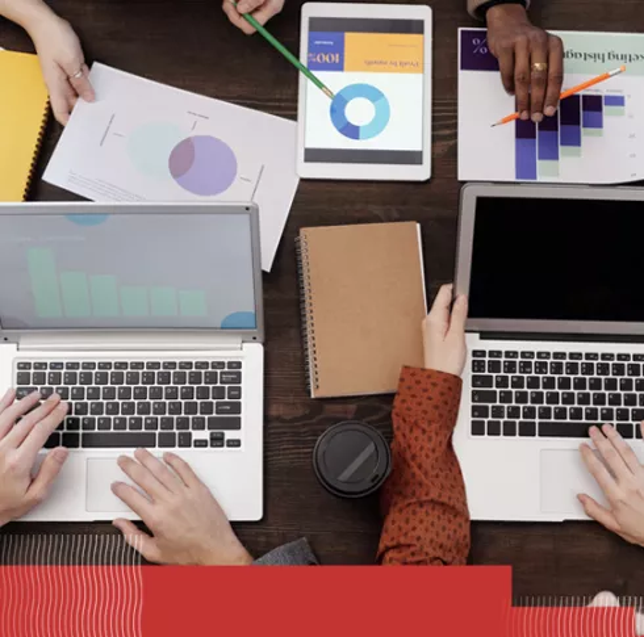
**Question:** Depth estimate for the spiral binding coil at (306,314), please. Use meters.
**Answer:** 1.38 m.

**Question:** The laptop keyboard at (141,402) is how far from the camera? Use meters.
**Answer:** 1.35 m.

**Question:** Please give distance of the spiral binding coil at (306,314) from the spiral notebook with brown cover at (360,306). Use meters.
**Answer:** 0.07 m.

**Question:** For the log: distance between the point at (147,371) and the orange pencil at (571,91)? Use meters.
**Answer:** 0.63 m.

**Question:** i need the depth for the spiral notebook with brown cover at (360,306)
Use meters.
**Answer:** 1.38 m.

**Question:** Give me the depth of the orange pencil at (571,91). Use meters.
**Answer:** 1.41 m.

